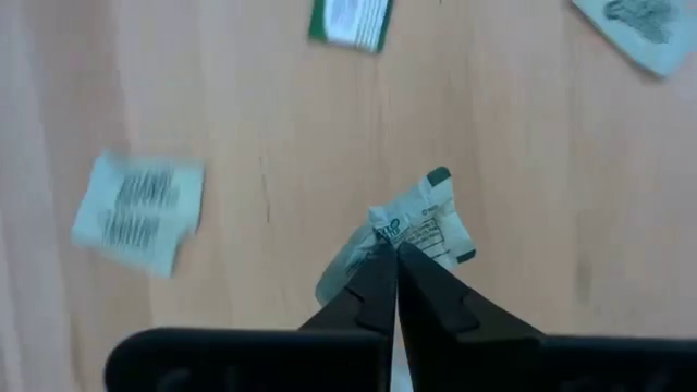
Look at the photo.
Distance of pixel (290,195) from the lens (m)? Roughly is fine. 0.19 m.
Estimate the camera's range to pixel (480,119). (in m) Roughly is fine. 0.18 m.
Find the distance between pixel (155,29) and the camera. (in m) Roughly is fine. 0.19 m.
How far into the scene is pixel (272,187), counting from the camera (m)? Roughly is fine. 0.19 m.
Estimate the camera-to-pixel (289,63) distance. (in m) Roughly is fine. 0.18 m.
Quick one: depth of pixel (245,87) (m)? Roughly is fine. 0.19 m.
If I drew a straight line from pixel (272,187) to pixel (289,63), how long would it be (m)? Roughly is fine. 0.07 m.
